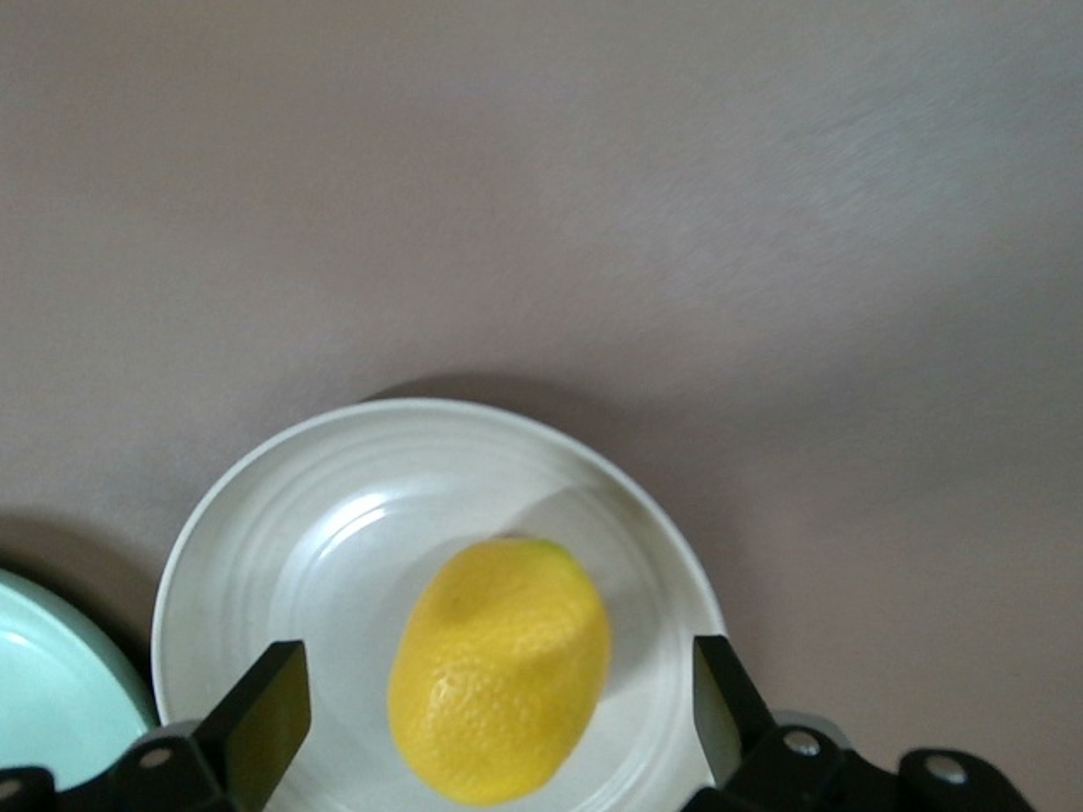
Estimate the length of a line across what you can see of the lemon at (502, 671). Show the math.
Actual size ~ 6.1 cm
Edge pixels: (406, 629), (592, 710)
Size in pixels = sqrt((592 - 406)**2 + (710 - 629)**2) = 203 px
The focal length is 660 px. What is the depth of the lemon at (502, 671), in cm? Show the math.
Distance from the camera = focal length * actual size / size in pixels = 660 * 6.1 / 203 = 19.8 cm
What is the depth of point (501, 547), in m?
0.212
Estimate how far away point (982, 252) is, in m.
0.202
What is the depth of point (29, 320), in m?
0.245
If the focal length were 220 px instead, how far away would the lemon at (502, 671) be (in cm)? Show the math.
Distance from the camera = focal length * actual size / size in pixels = 220 * 6.1 / 203 = 6.6 cm
